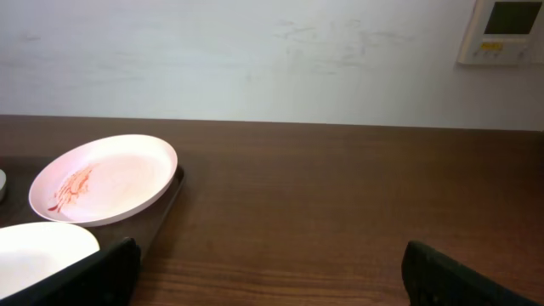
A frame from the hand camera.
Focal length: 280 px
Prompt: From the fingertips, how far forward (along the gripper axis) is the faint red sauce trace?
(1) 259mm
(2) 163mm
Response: 1

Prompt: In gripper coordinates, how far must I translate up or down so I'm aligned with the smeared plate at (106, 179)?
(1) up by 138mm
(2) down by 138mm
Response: 2

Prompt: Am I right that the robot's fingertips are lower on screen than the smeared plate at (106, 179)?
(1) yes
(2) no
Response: 1

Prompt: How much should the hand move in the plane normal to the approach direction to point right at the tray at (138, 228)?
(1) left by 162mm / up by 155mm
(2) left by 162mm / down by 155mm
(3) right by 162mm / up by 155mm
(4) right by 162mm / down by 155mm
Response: 2

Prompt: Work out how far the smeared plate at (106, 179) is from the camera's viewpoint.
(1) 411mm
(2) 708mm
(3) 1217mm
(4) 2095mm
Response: 1

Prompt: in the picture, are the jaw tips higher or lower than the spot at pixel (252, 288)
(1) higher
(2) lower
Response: 1

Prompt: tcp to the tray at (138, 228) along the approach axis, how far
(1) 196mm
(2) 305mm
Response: 1

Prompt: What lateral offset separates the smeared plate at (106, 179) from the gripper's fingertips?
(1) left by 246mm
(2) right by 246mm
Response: 1

